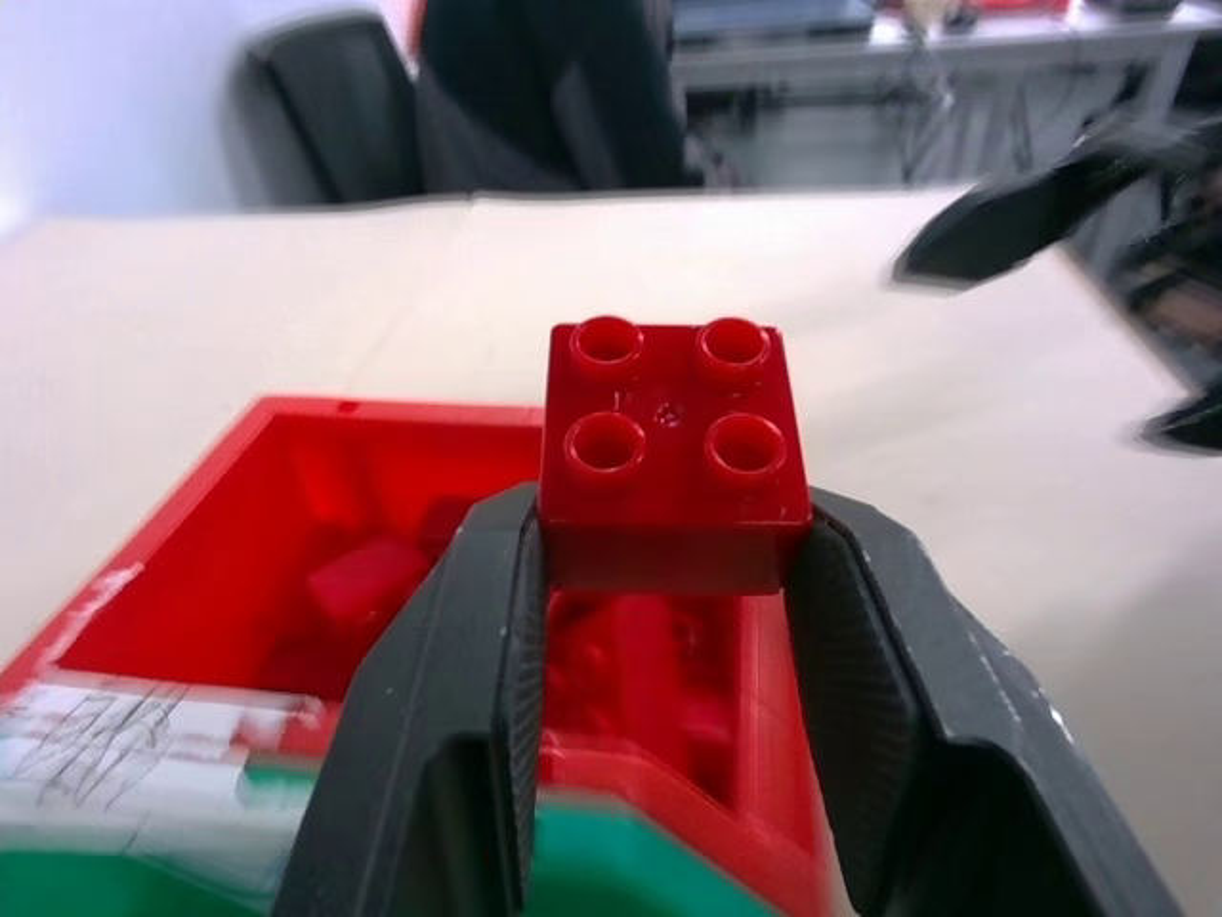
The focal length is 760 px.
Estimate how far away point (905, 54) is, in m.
1.113
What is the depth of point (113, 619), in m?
0.188
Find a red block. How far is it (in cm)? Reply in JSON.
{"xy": [673, 482], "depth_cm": 8.7}
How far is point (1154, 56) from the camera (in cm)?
110.9
